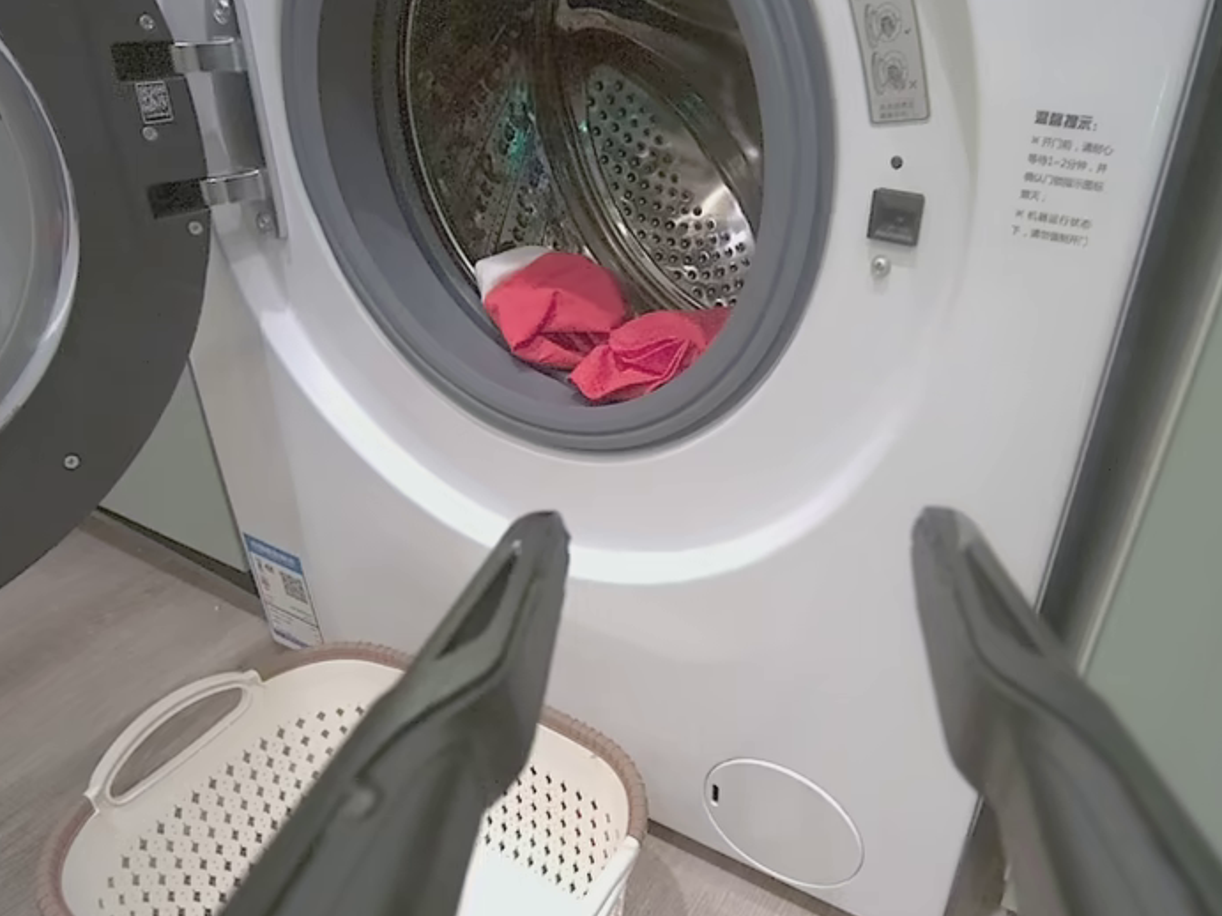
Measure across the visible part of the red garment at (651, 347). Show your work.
Real span ~ 9.7 cm
Edge pixels: (583, 394), (705, 310)
Span in pixels = sqrt((705 - 583)**2 + (394 - 310)**2) = 148 px
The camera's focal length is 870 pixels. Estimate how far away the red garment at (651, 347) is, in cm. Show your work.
Depth = focal length * real span / span in pixels = 870 * 9.7 / 148 = 57.0 cm
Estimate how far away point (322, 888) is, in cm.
6.3
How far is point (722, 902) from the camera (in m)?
0.637
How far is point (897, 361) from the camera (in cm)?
41.7
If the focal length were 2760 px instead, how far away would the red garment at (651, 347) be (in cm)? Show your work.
Depth = focal length * real span / span in pixels = 2760 * 9.7 / 148 = 180.9 cm
